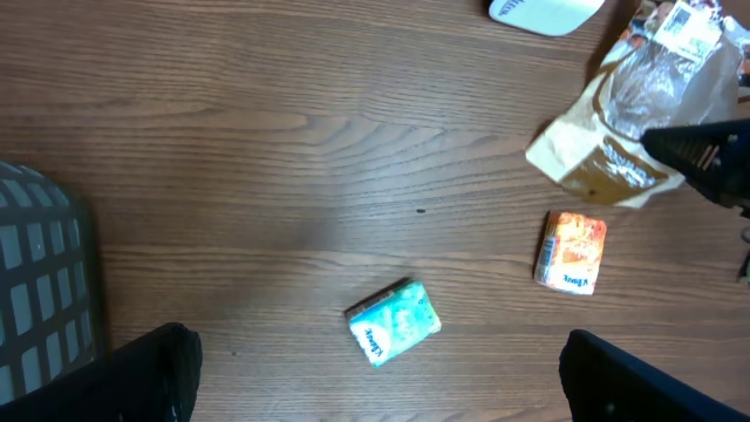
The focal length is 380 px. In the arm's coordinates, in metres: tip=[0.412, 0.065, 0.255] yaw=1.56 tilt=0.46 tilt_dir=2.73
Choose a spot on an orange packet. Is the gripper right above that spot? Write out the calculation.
Orange packet: at (568, 261)
Where the gripper would land: (323, 237)
Offset right in the image ≈ 0.234 m
Offset up in the image ≈ -0.024 m
Image right, in the arm's axes = (cos(yaw), sin(yaw)) = (cos(1.56), sin(1.56)) = (0.011, 1.000)
Image up, in the arm's axes = (-sin(yaw), cos(yaw)) = (-1.000, 0.011)
Move = offset right × image right + offset up × image up = 0.234 × (0.011, 1.000) + (-0.024) × (-1.000, 0.011) = (0.027, 0.234) m
Goal = tip + move = (0.412, 0.065) + (0.027, 0.234) = (0.439, 0.299) m
Distance to move = √(0.027² + 0.234²) = 0.236 m
Lined up (within 0.02 m)? 0.236 ≥ 0.02, so no
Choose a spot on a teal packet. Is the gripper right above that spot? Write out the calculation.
Teal packet: at (394, 320)
Where the gripper would land: (323, 237)
Offset right in the image ≈ 0.062 m
Offset up in the image ≈ -0.073 m
Image right, in the arm's axes = (cos(yaw), sin(yaw)) = (cos(1.56), sin(1.56)) = (0.011, 1.000)
Image up, in the arm's axes = (-sin(yaw), cos(yaw)) = (-1.000, 0.011)
Move = offset right × image right + offset up × image up = 0.062 × (0.011, 1.000) + (-0.073) × (-1.000, 0.011) = (0.074, 0.061) m
Goal = tip + move = (0.412, 0.065) + (0.074, 0.061) = (0.486, 0.126) m
Distance to move = √(0.074² + 0.061²) = 0.096 m
Lined up (within 0.02 m)? 0.096 ≥ 0.02, so no
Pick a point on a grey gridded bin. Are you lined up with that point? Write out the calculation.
Grey gridded bin: at (50, 293)
Where the gripper would land: (323, 237)
Offset right in the image ≈ -0.173 m
Offset up in the image ≈ -0.024 m
Image right, in the arm's axes = (cos(yaw), sin(yaw)) = (cos(1.56), sin(1.56)) = (0.011, 1.000)
Image up, in the arm's axes = (-sin(yaw), cos(yaw)) = (-1.000, 0.011)
Move = offset right × image right + offset up × image up = -0.173 × (0.011, 1.000) + (-0.024) × (-1.000, 0.011) = (0.022, -0.173) m
Goal = tip + move = (0.412, 0.065) + (0.022, -0.173) = (0.434, -0.108) m
Distance to move = √(0.022² + (-0.173)²) = 0.174 m
Lined up (within 0.02 m)? 0.174 ≥ 0.02, so no
